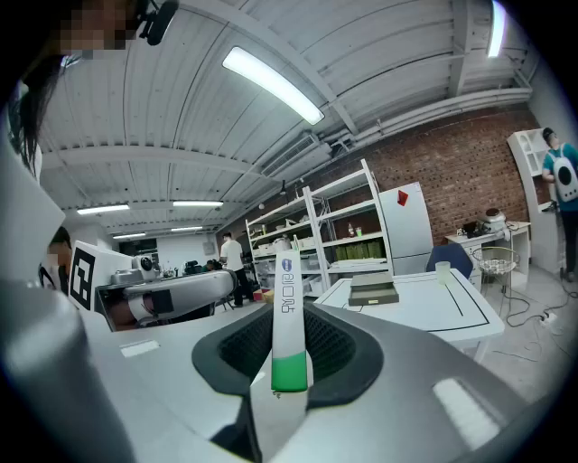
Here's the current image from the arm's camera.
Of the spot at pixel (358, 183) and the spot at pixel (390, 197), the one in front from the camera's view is the spot at pixel (390, 197).
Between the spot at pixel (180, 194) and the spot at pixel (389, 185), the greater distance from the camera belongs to the spot at pixel (180, 194).
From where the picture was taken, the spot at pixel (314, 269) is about 2.26 m away.
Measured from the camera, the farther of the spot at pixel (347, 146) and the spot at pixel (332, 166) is the spot at pixel (332, 166).
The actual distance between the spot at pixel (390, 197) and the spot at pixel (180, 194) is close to 4.28 m.
